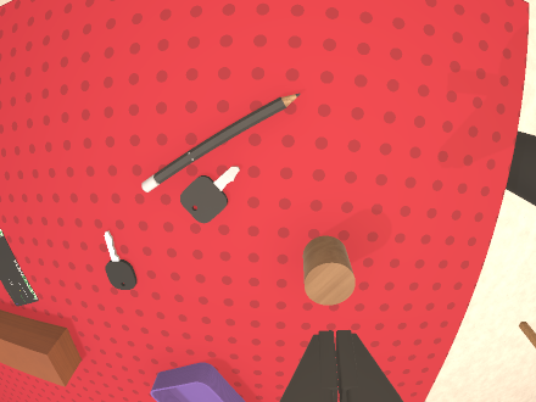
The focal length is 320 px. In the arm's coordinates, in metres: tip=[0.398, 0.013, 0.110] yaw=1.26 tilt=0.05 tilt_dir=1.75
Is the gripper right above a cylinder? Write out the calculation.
Cylinder: at (328, 271)
Where the gripper would land: (323, 265)
Error right in the image: about 0.003 m
Error up in the image: about -0.003 m
Image right, in the arm's axes = (cos(yaw), sin(yaw)) = (cos(1.26), sin(1.26)) = (0.306, 0.952)
Image up, in the arm's axes = (-sin(yaw), cos(yaw)) = (-0.952, 0.306)
Move = error right * image right + error up * image up = 0.003 * (0.306, 0.952) + (-0.003) * (-0.952, 0.306) = (0.004, 0.002) m
Target = tip + move = (0.398, 0.013) + (0.004, 0.002) = (0.402, 0.015) m
Length of the move = sqrt(0.004^2 + 0.002^2) = 0.004 m
Lined up (within 0.02 m)? 0.004 < 0.02, so yes
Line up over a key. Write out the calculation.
Key: at (207, 195)
Where the gripper would land: (323, 265)
Error right in the image: about -0.074 m
Error up in the image: about 0.036 m
Image right, in the arm's axes = (cos(yaw), sin(yaw)) = (cos(1.26), sin(1.26)) = (0.306, 0.952)
Image up, in the arm's axes = (-sin(yaw), cos(yaw)) = (-0.952, 0.306)
Move = error right * image right + error up * image up = -0.074 * (0.306, 0.952) + 0.036 * (-0.952, 0.306) = (-0.057, -0.059) m
Target = tip + move = (0.398, 0.013) + (-0.057, -0.059) = (0.341, -0.046) m
Length of the move = sqrt((-0.057)^2 + (-0.059)^2) = 0.082 m
Lined up to begin with (within 0.02 m)? 0.082 >= 0.02, so no
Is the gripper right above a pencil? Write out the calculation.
Pencil: at (218, 140)
Where the gripper would land: (323, 265)
Error right in the image: about -0.062 m
Error up in the image: about 0.072 m
Image right, in the arm's axes = (cos(yaw), sin(yaw)) = (cos(1.26), sin(1.26)) = (0.306, 0.952)
Image up, in the arm's axes = (-sin(yaw), cos(yaw)) = (-0.952, 0.306)
Move = error right * image right + error up * image up = -0.062 * (0.306, 0.952) + 0.072 * (-0.952, 0.306) = (-0.088, -0.037) m
Target = tip + move = (0.398, 0.013) + (-0.088, -0.037) = (0.310, -0.024) m
Length of the move = sqrt((-0.088)^2 + (-0.037)^2) = 0.095 m
Lined up (within 0.02 m)? 0.095 >= 0.02, so no
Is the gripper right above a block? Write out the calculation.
Block: at (38, 349)
Where the gripper would land: (323, 265)
Error right in the image: about -0.280 m
Error up in the image: about -0.094 m
Image right, in the arm's axes = (cos(yaw), sin(yaw)) = (cos(1.26), sin(1.26)) = (0.306, 0.952)
Image up, in the arm's axes = (-sin(yaw), cos(yaw)) = (-0.952, 0.306)
Move = error right * image right + error up * image up = -0.280 * (0.306, 0.952) + (-0.094) * (-0.952, 0.306) = (0.004, -0.295) m
Target = tip + move = (0.398, 0.013) + (0.004, -0.295) = (0.402, -0.282) m
Length of the move = sqrt(0.004^2 + (-0.295)^2) = 0.295 m
Lined up (within 0.02 m)? 0.295 >= 0.02, so no
